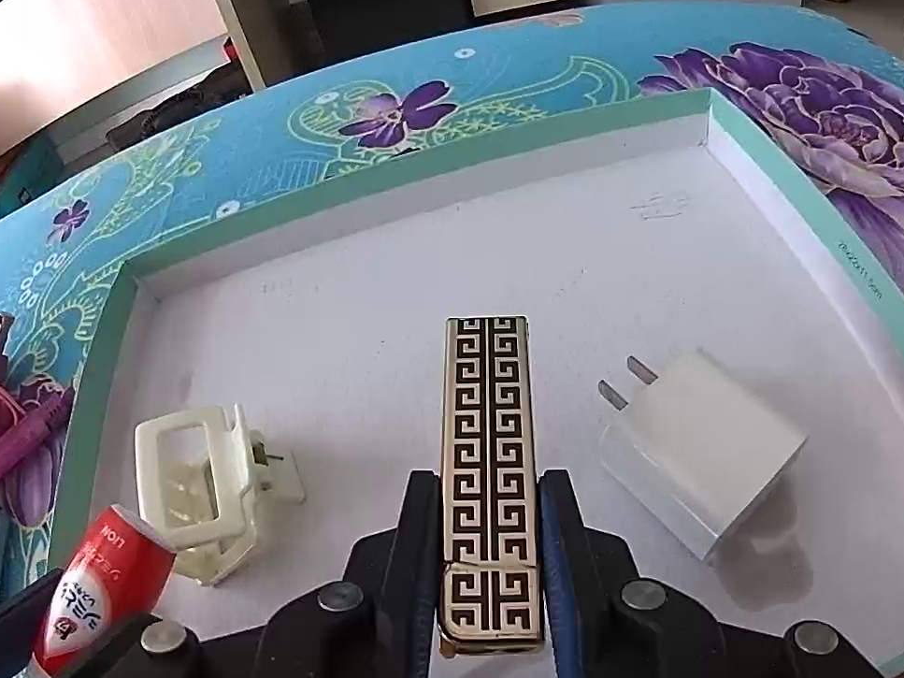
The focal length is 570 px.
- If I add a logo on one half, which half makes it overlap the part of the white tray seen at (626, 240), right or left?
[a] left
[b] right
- [b]
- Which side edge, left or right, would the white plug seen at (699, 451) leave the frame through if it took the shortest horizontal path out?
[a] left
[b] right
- [b]
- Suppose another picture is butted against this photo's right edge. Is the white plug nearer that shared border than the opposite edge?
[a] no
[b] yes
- [b]
